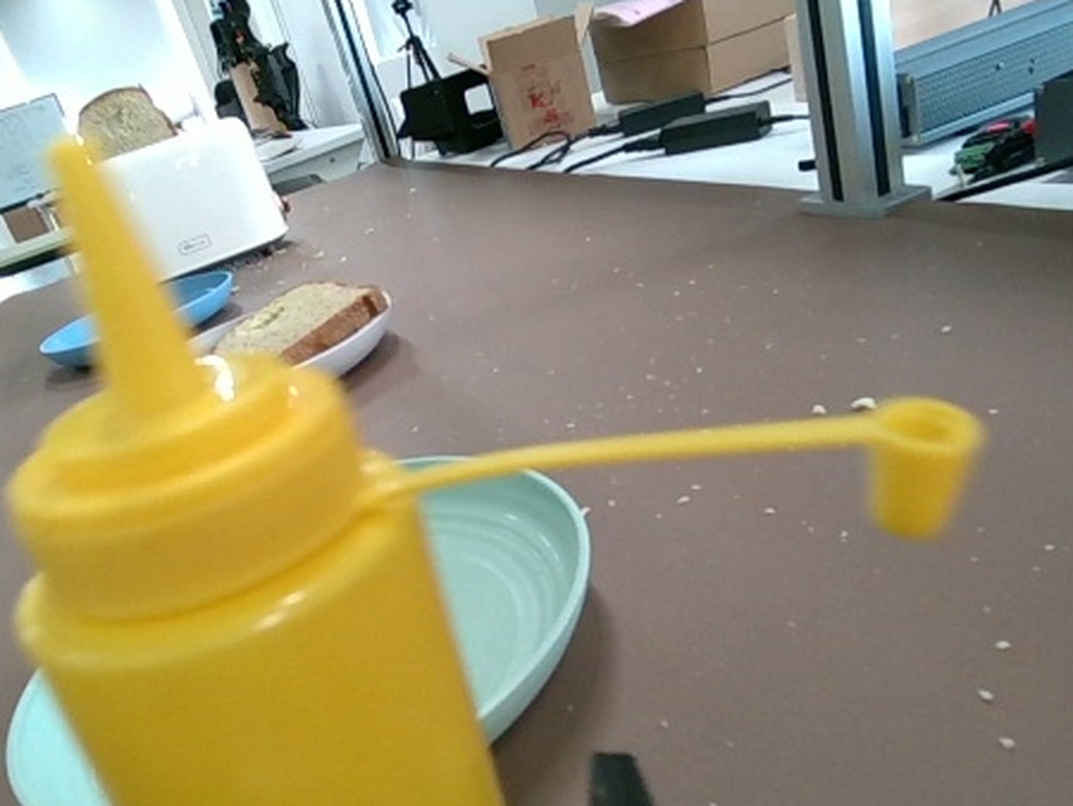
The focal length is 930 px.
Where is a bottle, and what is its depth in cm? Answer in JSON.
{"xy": [230, 618], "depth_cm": 8.7}
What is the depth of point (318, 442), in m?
0.090
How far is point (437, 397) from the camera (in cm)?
52.5
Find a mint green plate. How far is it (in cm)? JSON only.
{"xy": [511, 547], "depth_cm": 33.2}
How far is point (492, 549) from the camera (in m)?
0.336
